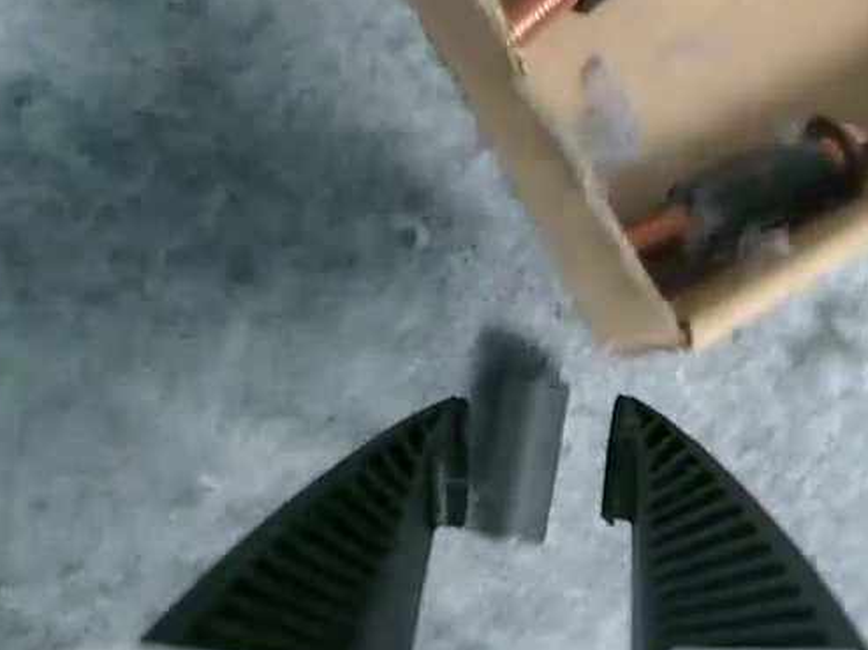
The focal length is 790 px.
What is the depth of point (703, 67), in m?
0.204
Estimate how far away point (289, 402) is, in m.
0.172
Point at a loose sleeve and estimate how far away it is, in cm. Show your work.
Position in the image: (518, 467)
Edge pixels: (504, 538), (526, 338)
Size in pixels = √((526 - 504)² + (538 - 338)²) = 201 px
Real size ≈ 4.4 cm
Distance = focal length · real size / size in pixels = 790 · 4.4 / 201 = 17.3 cm
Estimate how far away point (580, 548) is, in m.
0.181
